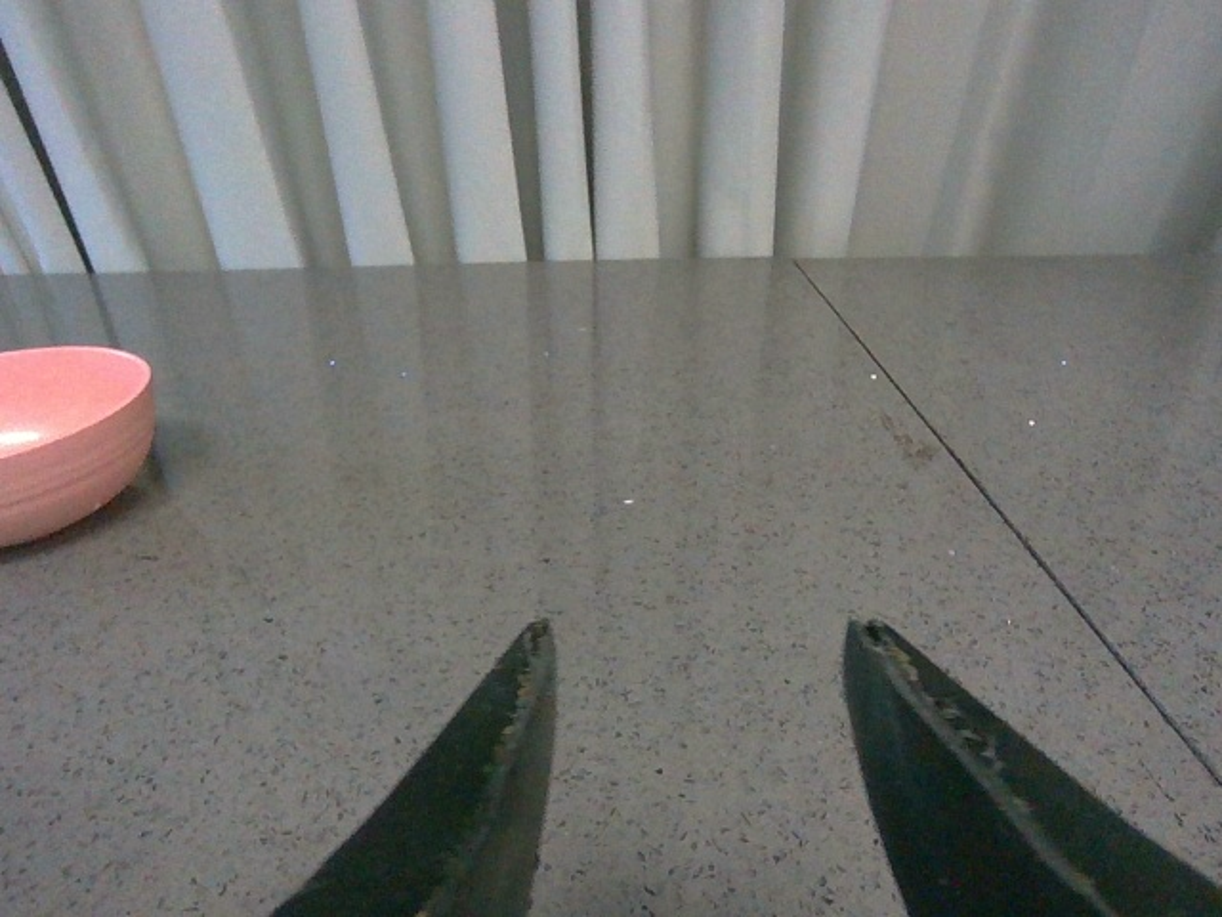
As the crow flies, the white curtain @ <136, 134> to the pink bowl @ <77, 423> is 41.7 cm.
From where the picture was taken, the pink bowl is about 38.6 cm away.
